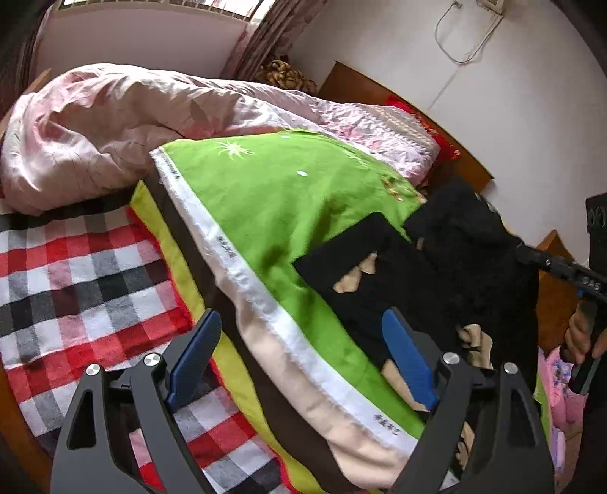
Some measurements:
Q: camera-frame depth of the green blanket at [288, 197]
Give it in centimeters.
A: About 23.7 cm from the camera.
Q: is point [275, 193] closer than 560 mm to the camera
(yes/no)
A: yes
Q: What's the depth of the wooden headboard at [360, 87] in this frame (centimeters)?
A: About 143.1 cm from the camera.
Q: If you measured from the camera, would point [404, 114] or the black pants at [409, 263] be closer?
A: The black pants at [409, 263] sits closer.
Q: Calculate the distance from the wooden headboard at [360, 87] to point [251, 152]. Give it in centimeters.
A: I get 167.2 cm.
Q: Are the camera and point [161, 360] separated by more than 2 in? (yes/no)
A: yes
